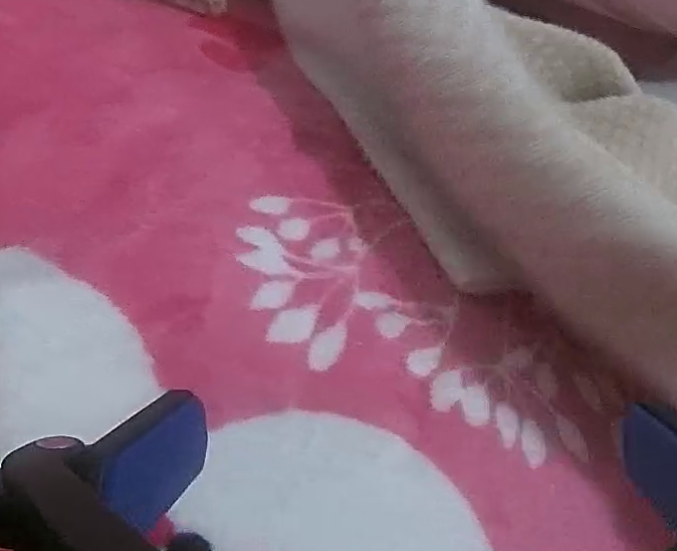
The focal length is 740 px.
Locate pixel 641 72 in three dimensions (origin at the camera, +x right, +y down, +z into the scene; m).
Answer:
(0.260, -0.175, 0.590)

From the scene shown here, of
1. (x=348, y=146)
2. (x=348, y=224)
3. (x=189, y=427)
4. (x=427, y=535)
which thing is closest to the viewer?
(x=189, y=427)

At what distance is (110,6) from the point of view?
0.968ft

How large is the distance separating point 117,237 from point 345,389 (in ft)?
0.250

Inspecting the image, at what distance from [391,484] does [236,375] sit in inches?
1.94

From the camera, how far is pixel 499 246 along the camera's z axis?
0.269 metres

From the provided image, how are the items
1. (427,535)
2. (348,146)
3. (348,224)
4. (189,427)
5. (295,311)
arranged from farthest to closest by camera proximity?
1. (348,146)
2. (348,224)
3. (295,311)
4. (427,535)
5. (189,427)

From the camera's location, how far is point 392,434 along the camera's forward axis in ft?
0.669

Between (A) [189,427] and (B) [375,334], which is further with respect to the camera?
(B) [375,334]

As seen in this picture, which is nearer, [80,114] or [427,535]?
[427,535]

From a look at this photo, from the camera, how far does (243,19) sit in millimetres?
355

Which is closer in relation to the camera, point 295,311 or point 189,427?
point 189,427

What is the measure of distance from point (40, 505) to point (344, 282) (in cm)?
16.8

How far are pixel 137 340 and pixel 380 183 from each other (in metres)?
0.149

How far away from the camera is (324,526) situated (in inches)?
6.69

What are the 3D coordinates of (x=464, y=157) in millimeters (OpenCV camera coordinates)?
(45, -42, 265)

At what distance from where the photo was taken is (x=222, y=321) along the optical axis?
0.202 meters

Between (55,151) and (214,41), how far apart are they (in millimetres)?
131

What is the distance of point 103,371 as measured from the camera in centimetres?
16.8

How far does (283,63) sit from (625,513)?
0.243 m

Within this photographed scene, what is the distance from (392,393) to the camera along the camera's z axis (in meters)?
0.217

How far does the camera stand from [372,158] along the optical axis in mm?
306

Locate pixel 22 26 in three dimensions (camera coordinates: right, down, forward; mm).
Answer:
(-120, -90, 250)
